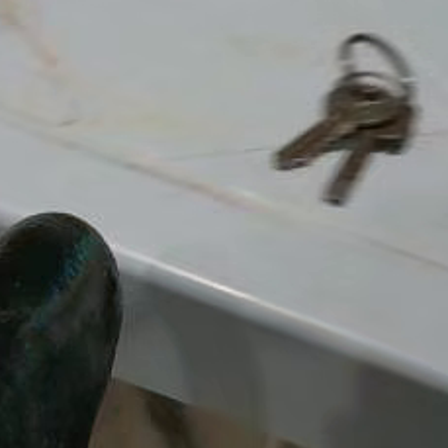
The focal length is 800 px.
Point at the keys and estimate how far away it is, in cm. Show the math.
Location: (351, 124)
Endpoints: (324, 102), (402, 150)
Size in the image = sqrt((402 - 324)**2 + (150 - 102)**2) = 92 px
Actual size ~ 2.6 cm
Distance from the camera = focal length * actual size / size in the image = 800 * 2.6 / 92 = 22.6 cm
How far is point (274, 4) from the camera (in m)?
0.26
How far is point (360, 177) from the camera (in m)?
0.21
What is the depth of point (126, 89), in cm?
21.1
